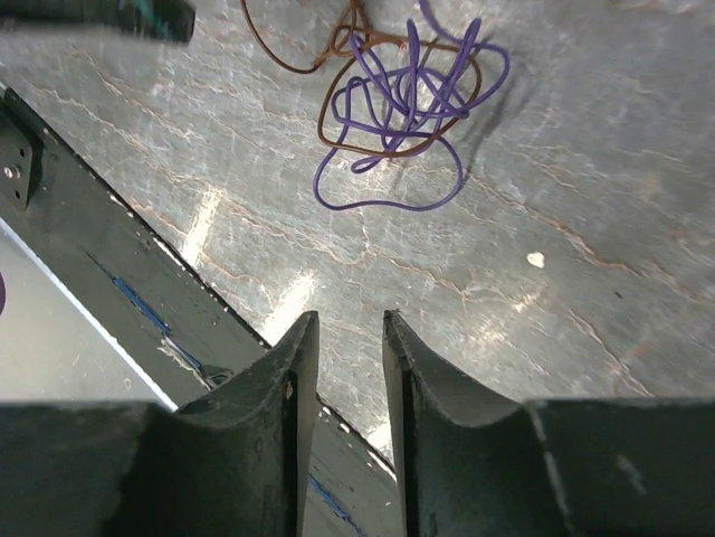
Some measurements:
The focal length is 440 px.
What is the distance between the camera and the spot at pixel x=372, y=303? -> Around 22.7cm
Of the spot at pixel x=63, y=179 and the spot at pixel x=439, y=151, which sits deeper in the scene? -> The spot at pixel x=63, y=179
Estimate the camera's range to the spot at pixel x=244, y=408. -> Around 7.3cm
